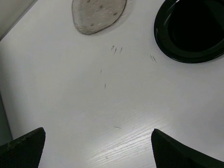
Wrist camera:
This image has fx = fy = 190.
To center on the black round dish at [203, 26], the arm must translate right.
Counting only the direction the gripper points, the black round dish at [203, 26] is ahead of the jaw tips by 23.9 cm.
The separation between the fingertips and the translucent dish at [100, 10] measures 38.8 cm.
